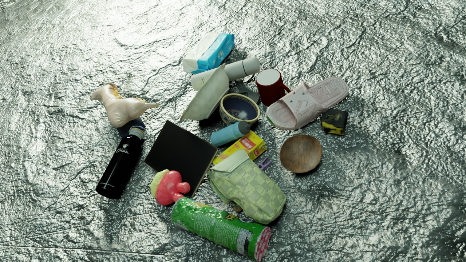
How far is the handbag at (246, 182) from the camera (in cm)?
75.4
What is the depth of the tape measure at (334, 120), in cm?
84.9
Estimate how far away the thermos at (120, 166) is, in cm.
95.4
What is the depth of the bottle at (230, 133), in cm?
88.0
